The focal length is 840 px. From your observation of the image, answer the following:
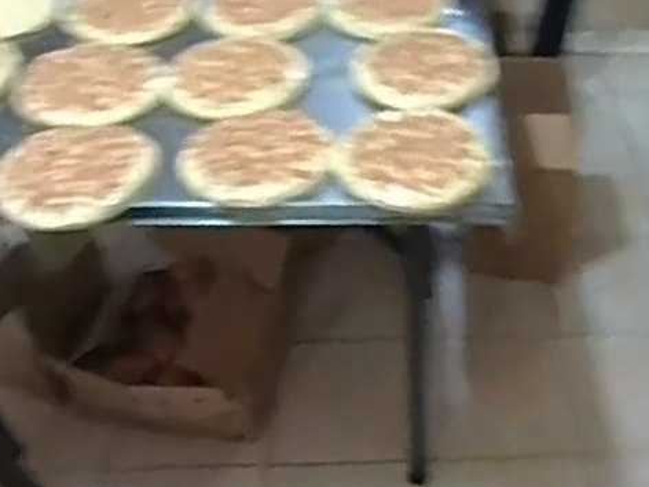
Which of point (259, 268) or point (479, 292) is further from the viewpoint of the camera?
point (479, 292)

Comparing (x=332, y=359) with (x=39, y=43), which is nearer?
(x=39, y=43)

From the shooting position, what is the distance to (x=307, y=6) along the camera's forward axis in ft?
4.732

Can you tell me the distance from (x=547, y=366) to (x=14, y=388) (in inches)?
43.26

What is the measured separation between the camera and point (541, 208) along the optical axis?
1.904 meters

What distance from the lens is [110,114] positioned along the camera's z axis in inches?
48.86

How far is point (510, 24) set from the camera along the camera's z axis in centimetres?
267.6

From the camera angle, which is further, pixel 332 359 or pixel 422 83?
pixel 332 359

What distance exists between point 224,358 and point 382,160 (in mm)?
735

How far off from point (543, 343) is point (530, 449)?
1.119 ft

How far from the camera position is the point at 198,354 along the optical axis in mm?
1689

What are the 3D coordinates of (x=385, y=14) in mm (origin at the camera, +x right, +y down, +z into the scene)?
(105, -385, 1420)

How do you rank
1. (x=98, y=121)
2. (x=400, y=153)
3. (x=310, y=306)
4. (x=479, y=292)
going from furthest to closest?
(x=479, y=292), (x=310, y=306), (x=98, y=121), (x=400, y=153)

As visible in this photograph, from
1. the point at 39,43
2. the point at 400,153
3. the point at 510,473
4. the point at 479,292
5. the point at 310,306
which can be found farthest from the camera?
the point at 479,292

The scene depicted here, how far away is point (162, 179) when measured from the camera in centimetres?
122.6

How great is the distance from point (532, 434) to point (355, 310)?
0.431 m

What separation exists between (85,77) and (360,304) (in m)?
0.691

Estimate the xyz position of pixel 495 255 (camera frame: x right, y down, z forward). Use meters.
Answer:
(0.403, 0.027, 1.952)

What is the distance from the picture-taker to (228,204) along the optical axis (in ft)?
3.572

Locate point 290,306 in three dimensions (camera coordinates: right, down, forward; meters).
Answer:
(-0.066, 0.128, 1.731)

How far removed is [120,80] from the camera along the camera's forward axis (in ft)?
4.300

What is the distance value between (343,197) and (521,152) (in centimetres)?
94.9

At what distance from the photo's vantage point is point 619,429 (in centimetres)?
157.5
